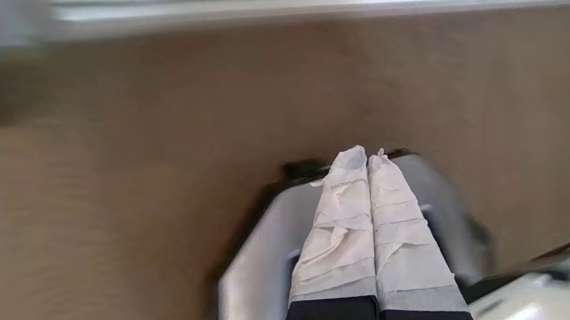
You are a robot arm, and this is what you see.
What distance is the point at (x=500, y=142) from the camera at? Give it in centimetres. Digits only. 112.2
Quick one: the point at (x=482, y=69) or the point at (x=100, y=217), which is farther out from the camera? point at (x=482, y=69)
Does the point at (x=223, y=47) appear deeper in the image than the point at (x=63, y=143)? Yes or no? yes
